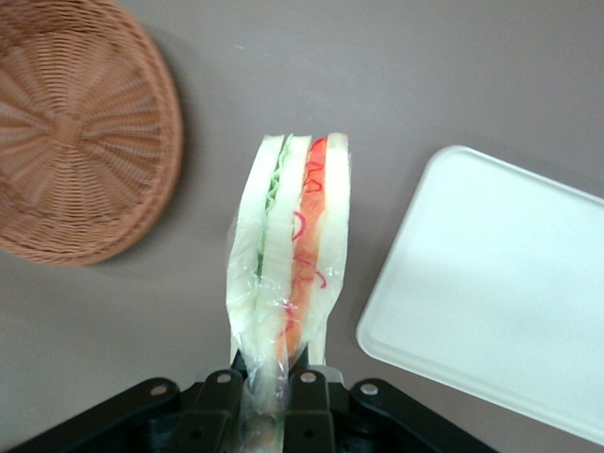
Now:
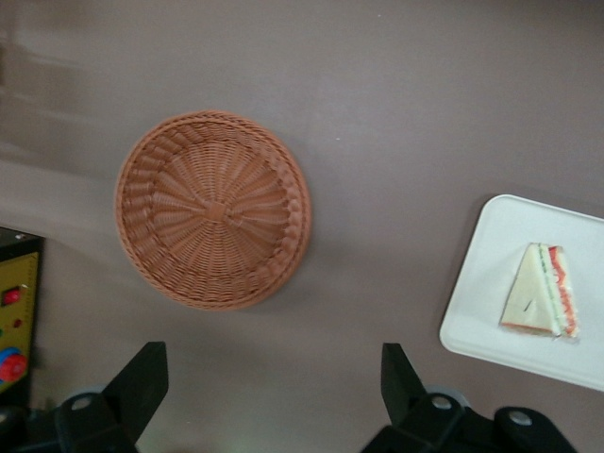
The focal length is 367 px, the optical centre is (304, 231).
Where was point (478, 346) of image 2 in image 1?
[408, 353]
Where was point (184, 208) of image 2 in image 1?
[26, 122]
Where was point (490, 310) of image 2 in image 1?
[428, 307]
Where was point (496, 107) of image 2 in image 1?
[463, 19]
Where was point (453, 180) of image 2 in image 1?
[393, 121]
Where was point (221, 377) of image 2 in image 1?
[75, 355]
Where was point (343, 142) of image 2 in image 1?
[246, 52]
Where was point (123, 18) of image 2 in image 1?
out of view
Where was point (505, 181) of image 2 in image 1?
[465, 130]
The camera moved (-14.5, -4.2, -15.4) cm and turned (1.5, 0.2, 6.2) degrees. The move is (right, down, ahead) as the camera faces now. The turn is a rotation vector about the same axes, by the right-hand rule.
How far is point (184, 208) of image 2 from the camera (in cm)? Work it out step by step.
Match in image 1: (26, 122)
Lens distortion: small
With the camera's turn undone = (26, 122) rotated by (-1.5, -0.2, -6.2) degrees = (16, 163)
Parallax in x = 16 - 184 = -168 px
Pixels from centre = 16 - 304 = -288 px
Depth = (focal length * move right - pixels from centre * move ahead) / parallax = (367 * (-14.5) - (-288) * (-15.4)) / (-168) = (-5321.5 - 4435.2) / (-168) = -9756.7 / (-168) = 58.1 cm
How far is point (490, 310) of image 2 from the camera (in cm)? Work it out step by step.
Match in image 1: (428, 307)
Lens distortion: small
With the camera's turn undone = (428, 307) rotated by (-1.5, -0.2, -6.2) degrees = (435, 303)
Parallax in x = 435 - 490 = -55 px
Pixels from centre = 435 - 304 = 131 px
Depth = (focal length * move right - pixels from centre * move ahead) / parallax = (367 * (-14.5) - 131 * (-15.4)) / (-55) = (-5321.5 - (-2017.4)) / (-55) = -3304.1 / (-55) = 60.1 cm
